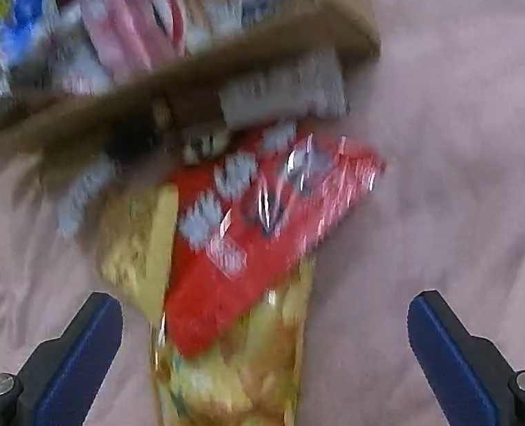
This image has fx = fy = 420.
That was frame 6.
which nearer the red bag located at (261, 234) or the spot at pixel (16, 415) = spot at pixel (16, 415)
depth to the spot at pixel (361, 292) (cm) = 17.5
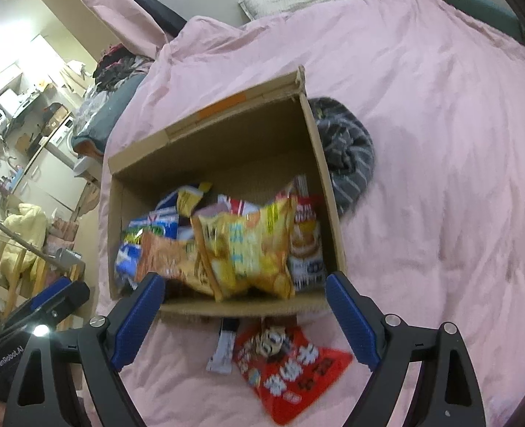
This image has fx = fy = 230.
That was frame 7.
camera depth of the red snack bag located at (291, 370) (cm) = 16.9
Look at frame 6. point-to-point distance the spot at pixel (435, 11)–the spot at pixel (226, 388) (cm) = 19.3
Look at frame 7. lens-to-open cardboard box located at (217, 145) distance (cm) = 25.4
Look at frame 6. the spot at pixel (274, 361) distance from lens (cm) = 15.4
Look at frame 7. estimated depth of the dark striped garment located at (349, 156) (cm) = 26.6
